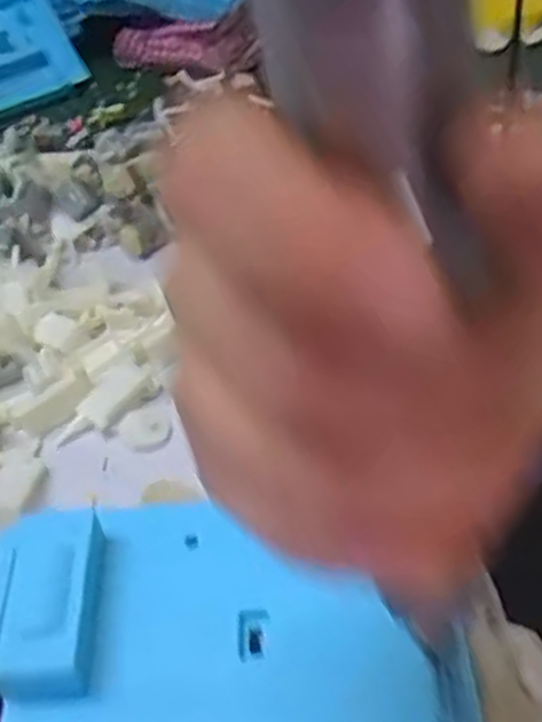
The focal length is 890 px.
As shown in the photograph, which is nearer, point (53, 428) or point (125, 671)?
point (125, 671)

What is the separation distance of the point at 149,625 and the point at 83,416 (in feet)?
0.584

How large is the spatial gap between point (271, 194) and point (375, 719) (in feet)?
0.578

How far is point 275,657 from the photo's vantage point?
26.5 centimetres

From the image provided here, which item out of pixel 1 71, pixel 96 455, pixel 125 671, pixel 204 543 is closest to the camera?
pixel 125 671

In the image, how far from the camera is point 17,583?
0.278 meters

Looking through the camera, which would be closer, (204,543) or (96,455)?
(204,543)

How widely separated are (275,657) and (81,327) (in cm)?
25.6

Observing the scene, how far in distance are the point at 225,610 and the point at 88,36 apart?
0.632 m

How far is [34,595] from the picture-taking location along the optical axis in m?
0.271

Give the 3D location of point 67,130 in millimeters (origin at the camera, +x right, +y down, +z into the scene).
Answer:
(-152, -170, 680)

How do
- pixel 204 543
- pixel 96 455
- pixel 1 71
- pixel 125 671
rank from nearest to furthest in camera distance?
pixel 125 671 → pixel 204 543 → pixel 96 455 → pixel 1 71

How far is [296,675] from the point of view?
25.8cm

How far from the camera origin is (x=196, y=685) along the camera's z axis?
0.258 m

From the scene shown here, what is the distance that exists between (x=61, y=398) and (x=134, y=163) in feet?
0.653

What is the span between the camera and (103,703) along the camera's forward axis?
254 mm

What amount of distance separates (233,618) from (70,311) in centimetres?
24.8

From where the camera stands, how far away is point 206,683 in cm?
25.9

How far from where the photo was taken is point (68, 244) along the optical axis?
21.99 inches

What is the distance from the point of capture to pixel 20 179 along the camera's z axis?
0.571 metres

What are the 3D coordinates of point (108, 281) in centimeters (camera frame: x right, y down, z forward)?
(-9.3, -4.5, 51.5)

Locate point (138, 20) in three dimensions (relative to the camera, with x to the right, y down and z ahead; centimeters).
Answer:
(-11.2, -28.6, 78.0)

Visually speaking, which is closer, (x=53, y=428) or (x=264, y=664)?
(x=264, y=664)
